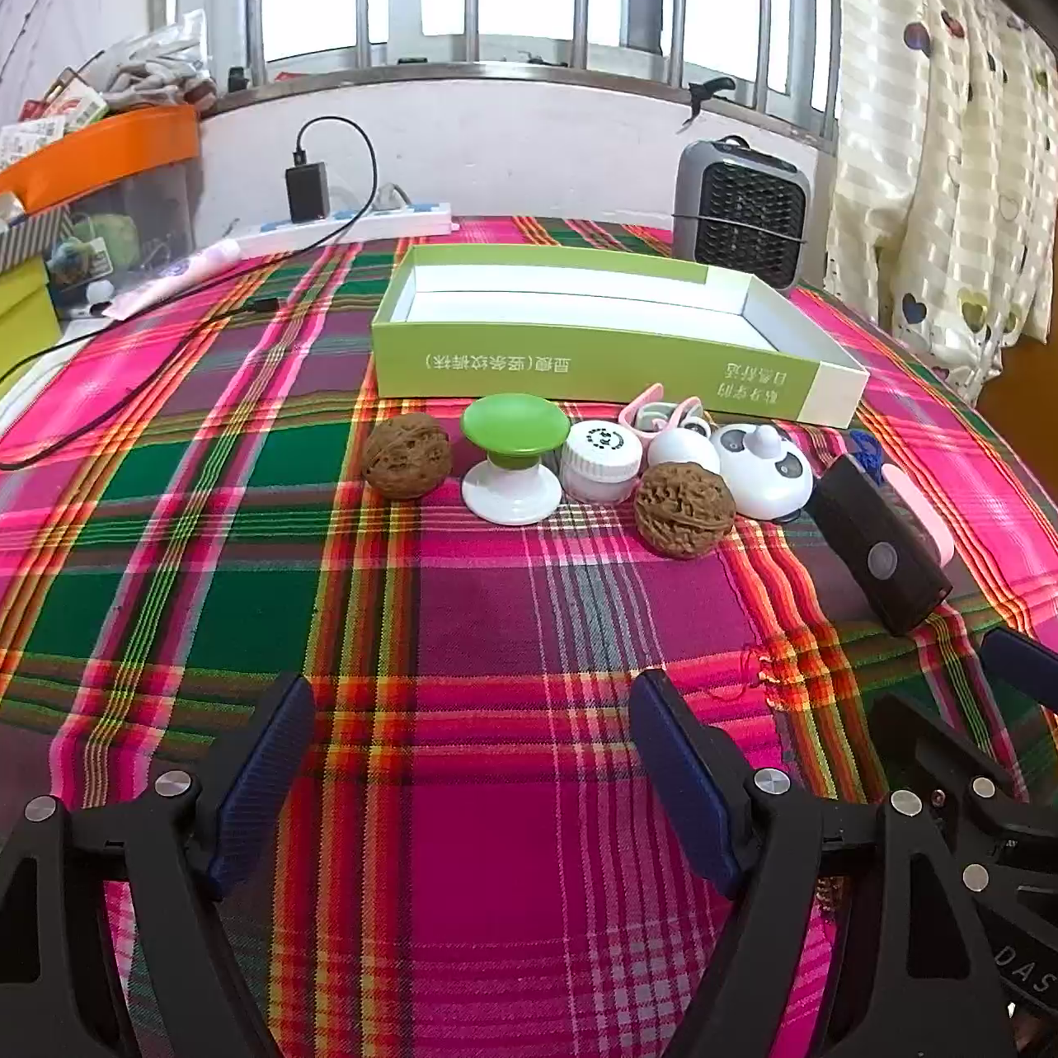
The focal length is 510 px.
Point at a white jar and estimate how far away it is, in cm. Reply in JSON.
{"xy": [601, 461], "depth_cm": 15.6}
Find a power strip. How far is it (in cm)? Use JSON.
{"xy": [350, 226], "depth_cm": 42.9}
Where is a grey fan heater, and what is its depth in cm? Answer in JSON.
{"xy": [741, 209], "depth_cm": 28.8}
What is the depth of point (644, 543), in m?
0.155
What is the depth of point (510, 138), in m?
0.497
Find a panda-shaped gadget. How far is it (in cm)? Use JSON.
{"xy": [762, 473], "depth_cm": 15.7}
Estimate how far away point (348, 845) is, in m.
0.095
